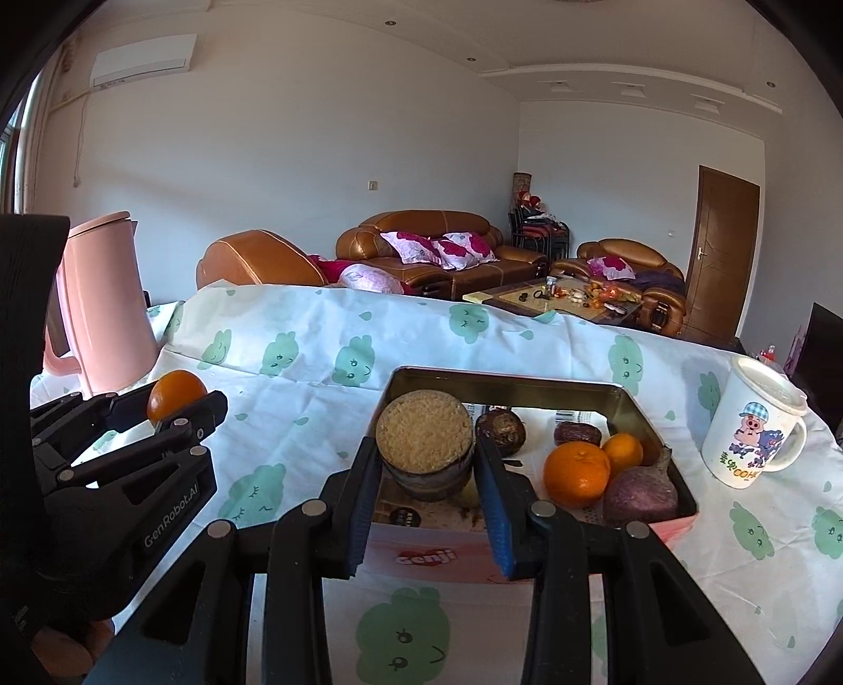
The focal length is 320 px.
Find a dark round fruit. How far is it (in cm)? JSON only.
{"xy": [500, 429], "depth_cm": 22.8}
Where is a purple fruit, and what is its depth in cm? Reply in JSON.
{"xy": [639, 493], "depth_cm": 14.2}
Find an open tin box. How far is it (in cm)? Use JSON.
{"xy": [526, 383], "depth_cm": 25.6}
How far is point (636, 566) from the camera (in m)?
0.05
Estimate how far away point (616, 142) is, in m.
2.90
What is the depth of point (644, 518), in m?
0.13
